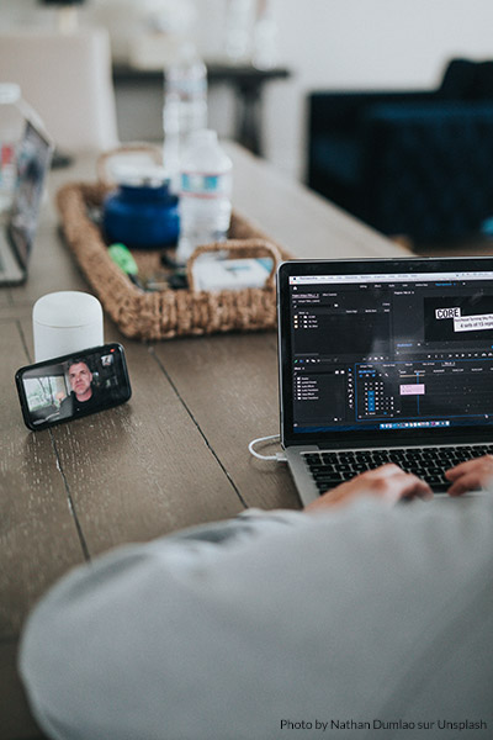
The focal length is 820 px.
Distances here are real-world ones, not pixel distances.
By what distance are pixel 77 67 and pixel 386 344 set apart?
2.13 meters

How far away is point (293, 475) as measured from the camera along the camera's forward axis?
0.94m

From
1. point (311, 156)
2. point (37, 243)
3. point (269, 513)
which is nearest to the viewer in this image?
point (269, 513)

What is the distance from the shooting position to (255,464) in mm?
993

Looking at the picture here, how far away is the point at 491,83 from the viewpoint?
387 centimetres

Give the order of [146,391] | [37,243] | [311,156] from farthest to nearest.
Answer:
[311,156]
[37,243]
[146,391]

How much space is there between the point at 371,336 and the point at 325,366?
7cm

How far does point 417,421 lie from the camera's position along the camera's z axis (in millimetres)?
993

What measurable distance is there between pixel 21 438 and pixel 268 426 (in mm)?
314

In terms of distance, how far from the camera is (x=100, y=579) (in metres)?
0.55

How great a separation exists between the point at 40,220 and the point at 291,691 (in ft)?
5.22

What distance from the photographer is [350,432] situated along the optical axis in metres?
0.98

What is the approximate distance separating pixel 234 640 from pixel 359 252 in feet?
4.36

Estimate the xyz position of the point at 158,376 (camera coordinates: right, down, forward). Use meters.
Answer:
(-0.13, 0.01, 1.23)

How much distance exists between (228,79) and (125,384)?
12.3 feet

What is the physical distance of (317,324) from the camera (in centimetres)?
99

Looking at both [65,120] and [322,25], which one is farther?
[322,25]

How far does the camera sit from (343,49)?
513cm

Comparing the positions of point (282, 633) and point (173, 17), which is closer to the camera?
point (282, 633)

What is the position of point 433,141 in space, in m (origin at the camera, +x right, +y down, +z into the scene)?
(0.82, -1.00, 3.61)

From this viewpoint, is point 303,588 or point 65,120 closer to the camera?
point 303,588

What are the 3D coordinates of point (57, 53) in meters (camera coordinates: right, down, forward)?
(-0.62, -1.04, 2.71)

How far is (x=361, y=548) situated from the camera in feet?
1.77
